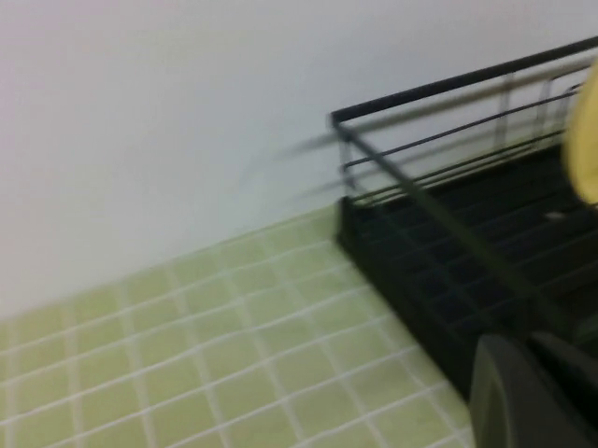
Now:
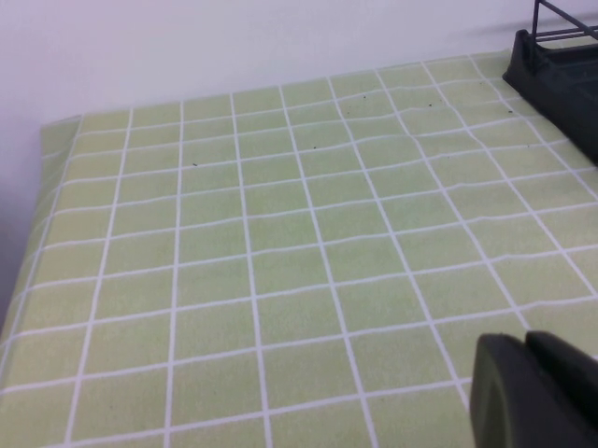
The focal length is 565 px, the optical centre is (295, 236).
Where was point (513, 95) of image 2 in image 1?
[344, 260]
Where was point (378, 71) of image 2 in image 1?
[213, 245]
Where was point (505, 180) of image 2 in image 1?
[341, 376]
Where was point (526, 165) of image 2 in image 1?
[357, 352]
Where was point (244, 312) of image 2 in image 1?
out of view
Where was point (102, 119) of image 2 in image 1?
out of view
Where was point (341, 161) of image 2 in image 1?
[183, 377]
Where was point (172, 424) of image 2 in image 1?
out of view
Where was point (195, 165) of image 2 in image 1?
[28, 412]
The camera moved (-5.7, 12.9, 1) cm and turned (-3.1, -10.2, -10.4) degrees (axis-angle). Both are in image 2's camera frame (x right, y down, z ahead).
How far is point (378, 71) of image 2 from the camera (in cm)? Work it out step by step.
Match in image 1: (213, 245)
Lens distortion: small
Without the rotation = (213, 245) rotated by (3.1, 10.2, 10.4) degrees = (316, 209)
Disparity in y = 209 - 71 = 138 px
Pixels from centre = 209 - 236 = -27 px
Depth = (focal length * move down - pixels from centre * move ahead) / disparity = (565 * 12.9 - (-27) * 1) / 138 = (7288.5 - (-27)) / 138 = 7315.5 / 138 = 53.0 cm
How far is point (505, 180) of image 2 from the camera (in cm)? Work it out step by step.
Match in image 1: (341, 376)
Lens distortion: small
Without the rotation = (341, 376) rotated by (3.1, 10.2, 10.4) degrees = (419, 363)
Disparity in y = 363 - 180 = 183 px
Pixels from centre = 363 - 236 = 127 px
Depth = (focal length * move down - pixels from centre * move ahead) / disparity = (565 * 12.9 - 127 * 1) / 183 = (7288.5 - 127) / 183 = 7161.5 / 183 = 39.1 cm
